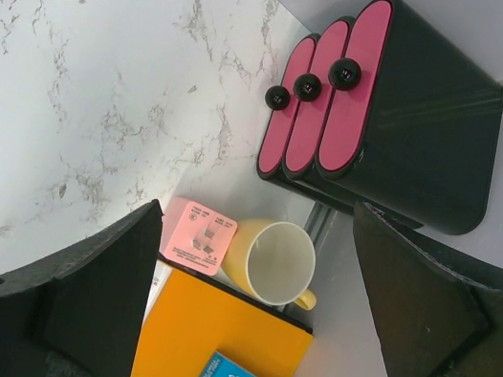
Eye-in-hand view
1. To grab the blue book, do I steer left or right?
left
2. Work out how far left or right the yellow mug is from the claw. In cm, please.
1.2 to the right
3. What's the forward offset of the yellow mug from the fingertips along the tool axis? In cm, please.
10.2
